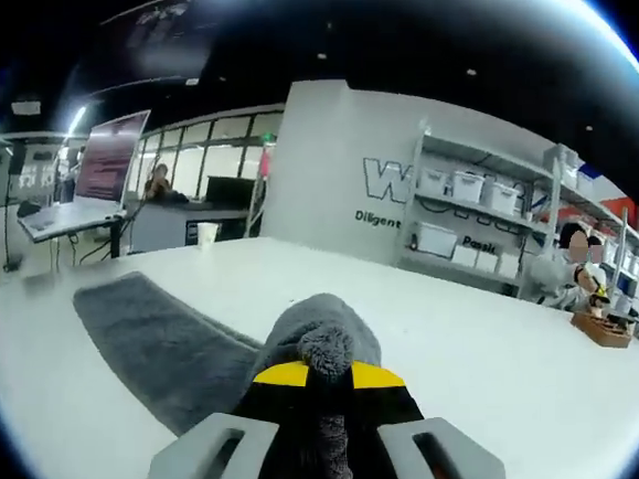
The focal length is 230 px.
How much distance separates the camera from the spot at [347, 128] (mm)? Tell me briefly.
The distance from the camera to the spot at [347, 128] is 2549 mm.

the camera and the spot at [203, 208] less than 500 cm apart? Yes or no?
yes

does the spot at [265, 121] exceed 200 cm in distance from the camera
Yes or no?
yes

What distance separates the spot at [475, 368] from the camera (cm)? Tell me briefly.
The camera sees the spot at [475, 368] at a depth of 28 cm.

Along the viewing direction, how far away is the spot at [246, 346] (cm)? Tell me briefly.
From the viewpoint of this photo, the spot at [246, 346] is 27 cm away.

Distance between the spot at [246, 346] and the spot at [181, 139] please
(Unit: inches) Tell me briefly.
Measured in 3D, the distance from the spot at [246, 346] to the spot at [181, 139] is 202 in.

